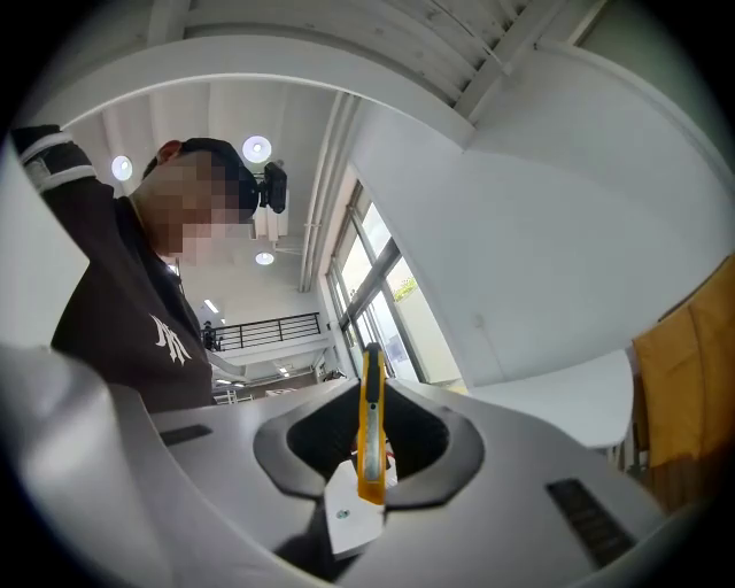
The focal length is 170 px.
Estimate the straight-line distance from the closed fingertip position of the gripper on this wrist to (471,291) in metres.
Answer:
1.438

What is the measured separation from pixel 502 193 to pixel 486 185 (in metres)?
0.146

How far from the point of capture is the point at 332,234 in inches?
169.31

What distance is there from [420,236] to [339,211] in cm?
271.5

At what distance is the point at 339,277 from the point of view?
15.680 ft

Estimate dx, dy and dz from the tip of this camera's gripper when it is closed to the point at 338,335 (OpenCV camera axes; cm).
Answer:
(-89.0, 121.4, 478.9)

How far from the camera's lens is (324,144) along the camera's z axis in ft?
8.186

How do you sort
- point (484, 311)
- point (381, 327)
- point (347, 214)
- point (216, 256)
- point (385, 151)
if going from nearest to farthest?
point (484, 311) < point (385, 151) < point (381, 327) < point (347, 214) < point (216, 256)

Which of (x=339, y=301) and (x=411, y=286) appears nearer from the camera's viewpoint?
(x=411, y=286)

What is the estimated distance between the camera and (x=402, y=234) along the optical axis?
1903 millimetres

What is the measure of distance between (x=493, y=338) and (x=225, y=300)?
7256 mm

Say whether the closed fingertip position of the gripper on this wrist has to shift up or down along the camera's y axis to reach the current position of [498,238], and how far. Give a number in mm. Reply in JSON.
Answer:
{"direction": "up", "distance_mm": 434}

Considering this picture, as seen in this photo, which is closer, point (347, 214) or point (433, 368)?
point (433, 368)

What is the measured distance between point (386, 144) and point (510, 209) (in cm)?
185.4

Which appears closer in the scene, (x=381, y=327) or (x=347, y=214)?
(x=381, y=327)

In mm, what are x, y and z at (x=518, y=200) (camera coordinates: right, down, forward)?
(981, -605, 845)

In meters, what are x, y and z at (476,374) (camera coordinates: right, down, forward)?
(0.917, 0.710, 1.264)

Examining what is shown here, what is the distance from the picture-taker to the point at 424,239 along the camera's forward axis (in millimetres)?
1643

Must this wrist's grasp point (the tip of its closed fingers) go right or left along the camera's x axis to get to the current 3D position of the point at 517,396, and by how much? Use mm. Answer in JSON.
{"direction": "right", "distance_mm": 849}

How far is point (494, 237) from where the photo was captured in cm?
105.1

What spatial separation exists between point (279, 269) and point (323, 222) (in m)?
3.403

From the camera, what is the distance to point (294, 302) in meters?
6.062

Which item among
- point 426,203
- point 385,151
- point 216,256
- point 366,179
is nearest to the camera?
point 426,203

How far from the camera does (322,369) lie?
6646mm

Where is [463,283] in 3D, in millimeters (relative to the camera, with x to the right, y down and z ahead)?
(782, -77, 1330)

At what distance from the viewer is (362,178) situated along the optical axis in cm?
245.7

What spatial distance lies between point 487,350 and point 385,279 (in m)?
1.972
